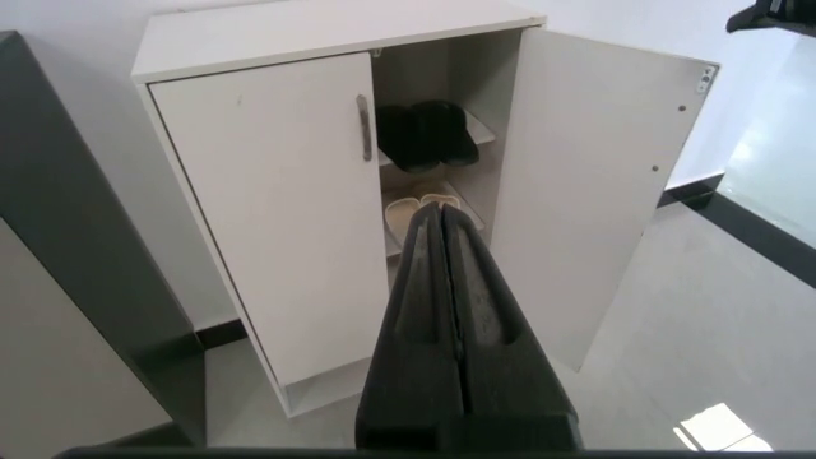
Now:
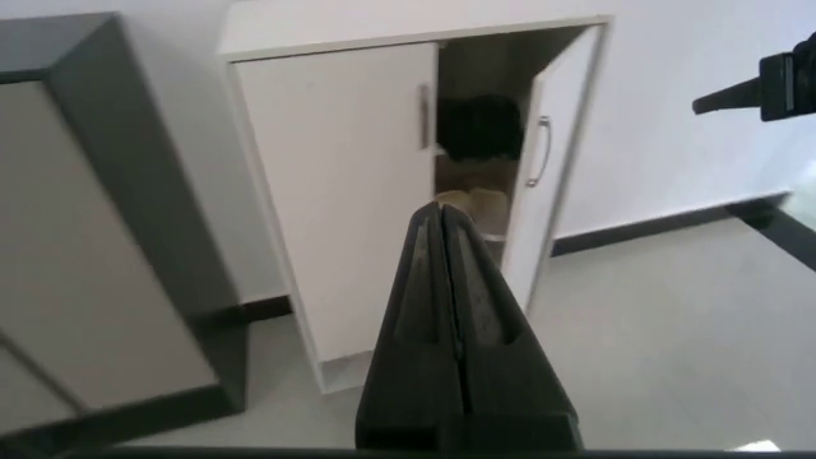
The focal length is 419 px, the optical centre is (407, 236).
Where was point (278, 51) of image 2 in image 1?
[200, 69]
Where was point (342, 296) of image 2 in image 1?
[297, 317]
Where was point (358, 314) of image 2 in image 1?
[317, 333]
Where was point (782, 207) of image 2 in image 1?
[719, 189]
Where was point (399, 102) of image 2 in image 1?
[338, 115]
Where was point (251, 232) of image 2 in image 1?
[198, 256]
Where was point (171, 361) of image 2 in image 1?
[116, 404]
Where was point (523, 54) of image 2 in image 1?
[462, 58]
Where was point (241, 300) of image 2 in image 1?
[193, 327]
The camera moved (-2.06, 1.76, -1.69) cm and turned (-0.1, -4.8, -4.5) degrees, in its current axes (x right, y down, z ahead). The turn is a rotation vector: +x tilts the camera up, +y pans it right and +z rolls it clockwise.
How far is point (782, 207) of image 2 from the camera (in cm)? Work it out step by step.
Same point in image 1: (719, 189)
Lens distortion: small
Without the rotation = (719, 189) rotated by (0.1, 4.8, 4.5) degrees = (780, 213)
Shift in y = 213 − 207 = 6 px, too small to triangulate
Estimated depth ≈ 135.6 cm
